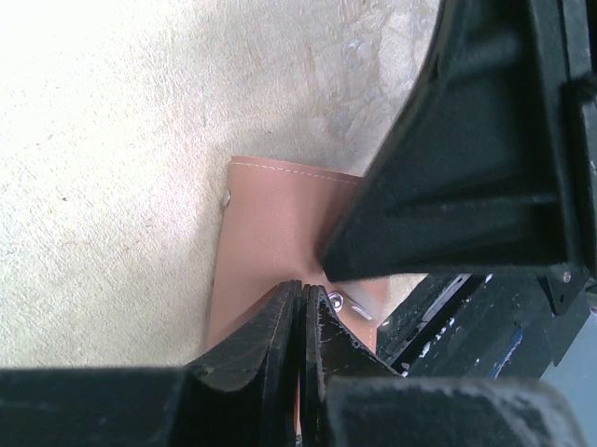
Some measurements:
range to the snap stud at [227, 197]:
15.3 centimetres
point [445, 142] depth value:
10.9 centimetres
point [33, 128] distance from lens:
12.8 centimetres
